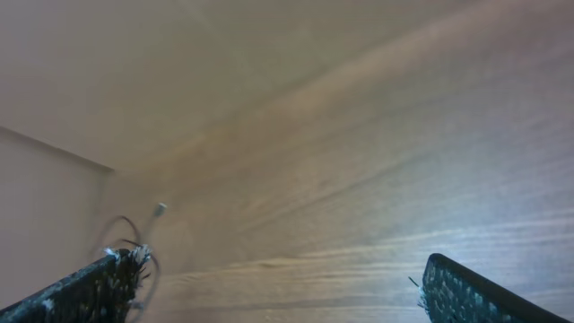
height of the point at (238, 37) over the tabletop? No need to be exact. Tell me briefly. It's 17cm up.
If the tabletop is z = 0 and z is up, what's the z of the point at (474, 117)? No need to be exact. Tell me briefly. It's 0cm up.
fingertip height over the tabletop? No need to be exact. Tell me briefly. The drop is 37cm.
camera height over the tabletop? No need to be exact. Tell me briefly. It's 45cm up.
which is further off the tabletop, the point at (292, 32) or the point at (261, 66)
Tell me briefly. The point at (292, 32) is higher.
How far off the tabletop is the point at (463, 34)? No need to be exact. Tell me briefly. It's 0cm up.
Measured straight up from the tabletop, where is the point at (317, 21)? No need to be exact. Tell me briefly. Its height is 12cm.
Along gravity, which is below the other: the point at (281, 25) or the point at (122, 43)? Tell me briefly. The point at (281, 25) is lower.
